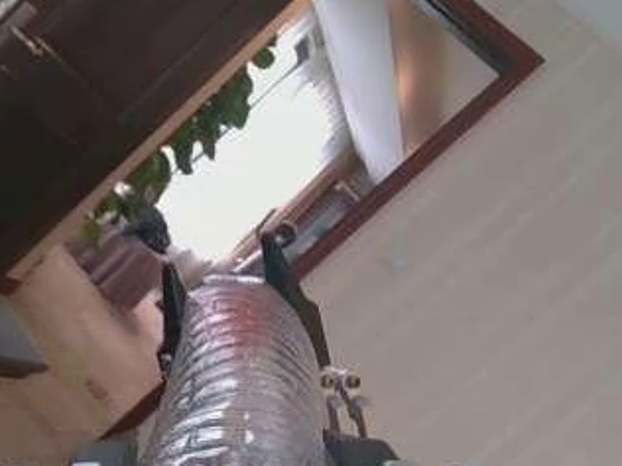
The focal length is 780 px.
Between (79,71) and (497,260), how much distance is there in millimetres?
1416

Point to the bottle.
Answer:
(237, 417)

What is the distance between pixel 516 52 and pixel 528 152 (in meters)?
0.337

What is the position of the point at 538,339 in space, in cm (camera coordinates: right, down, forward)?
(64.7, 31.1, 235.8)

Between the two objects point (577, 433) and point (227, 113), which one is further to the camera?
point (227, 113)

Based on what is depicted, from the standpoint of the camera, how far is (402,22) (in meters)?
2.861

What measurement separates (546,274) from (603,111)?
0.532 meters

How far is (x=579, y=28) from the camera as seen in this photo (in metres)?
2.593

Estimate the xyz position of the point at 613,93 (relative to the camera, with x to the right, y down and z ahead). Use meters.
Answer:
(0.893, -0.416, 2.524)

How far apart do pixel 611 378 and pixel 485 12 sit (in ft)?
3.965

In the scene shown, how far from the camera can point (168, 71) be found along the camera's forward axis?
8.897 feet

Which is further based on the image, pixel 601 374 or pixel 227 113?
pixel 227 113

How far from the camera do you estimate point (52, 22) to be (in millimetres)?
2230

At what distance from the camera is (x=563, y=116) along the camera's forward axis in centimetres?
252.6

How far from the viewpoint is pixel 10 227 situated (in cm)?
269.2

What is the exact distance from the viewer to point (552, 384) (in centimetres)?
231.9

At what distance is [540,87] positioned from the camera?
2.562 metres
